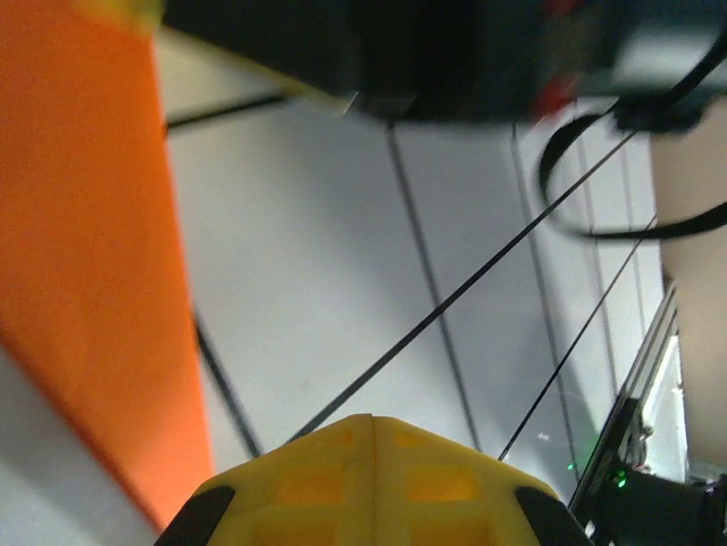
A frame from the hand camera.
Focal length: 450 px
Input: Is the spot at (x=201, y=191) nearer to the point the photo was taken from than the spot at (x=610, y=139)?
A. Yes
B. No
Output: A. Yes
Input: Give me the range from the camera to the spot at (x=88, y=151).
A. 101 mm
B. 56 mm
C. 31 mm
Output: A. 101 mm
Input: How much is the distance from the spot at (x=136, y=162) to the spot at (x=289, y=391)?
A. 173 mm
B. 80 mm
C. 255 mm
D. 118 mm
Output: B. 80 mm
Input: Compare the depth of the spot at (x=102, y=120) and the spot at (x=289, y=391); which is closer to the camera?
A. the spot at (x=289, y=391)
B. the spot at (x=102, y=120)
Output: B. the spot at (x=102, y=120)
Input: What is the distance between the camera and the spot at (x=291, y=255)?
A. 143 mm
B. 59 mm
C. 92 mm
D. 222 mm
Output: A. 143 mm
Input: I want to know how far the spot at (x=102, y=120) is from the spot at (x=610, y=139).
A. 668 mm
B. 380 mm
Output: B. 380 mm
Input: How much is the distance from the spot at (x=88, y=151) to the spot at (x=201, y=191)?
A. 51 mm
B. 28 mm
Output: B. 28 mm
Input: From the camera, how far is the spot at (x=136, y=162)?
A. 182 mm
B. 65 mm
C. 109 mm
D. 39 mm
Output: C. 109 mm
